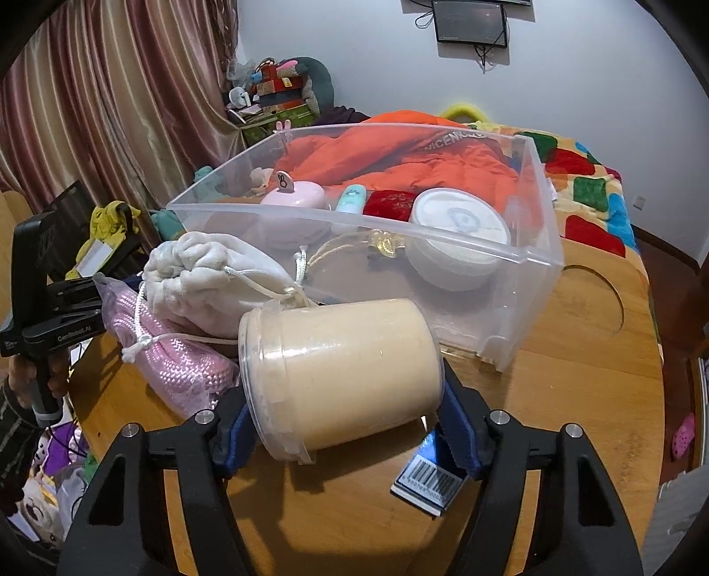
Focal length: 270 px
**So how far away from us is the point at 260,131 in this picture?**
152.0 cm.

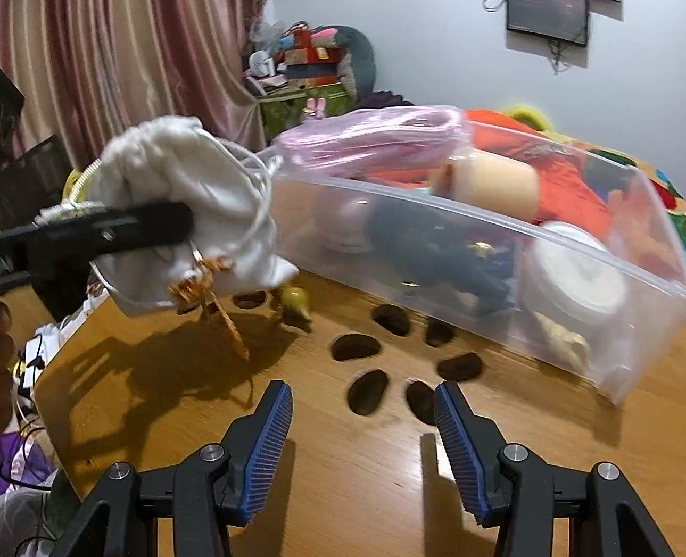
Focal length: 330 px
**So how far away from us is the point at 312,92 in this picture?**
152.8 cm.

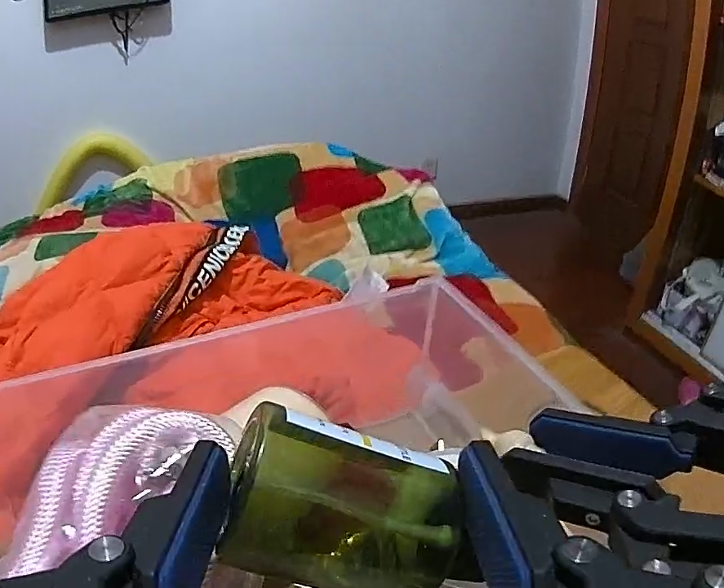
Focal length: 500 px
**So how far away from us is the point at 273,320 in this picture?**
22.6 cm.

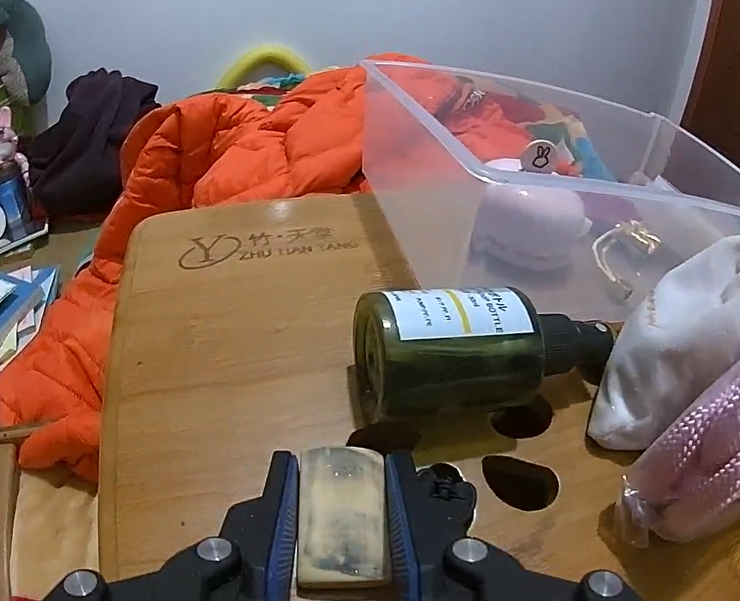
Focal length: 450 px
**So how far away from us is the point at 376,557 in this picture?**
10.0 cm.

